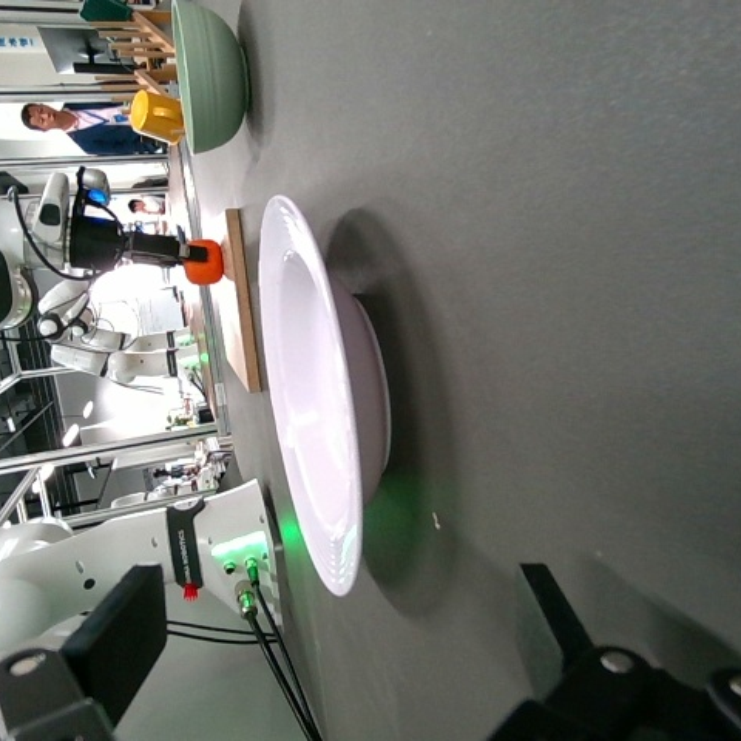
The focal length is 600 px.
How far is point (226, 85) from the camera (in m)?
0.523
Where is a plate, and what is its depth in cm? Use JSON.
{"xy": [320, 448], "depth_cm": 38.0}
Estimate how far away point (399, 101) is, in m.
0.233
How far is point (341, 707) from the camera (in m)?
0.540
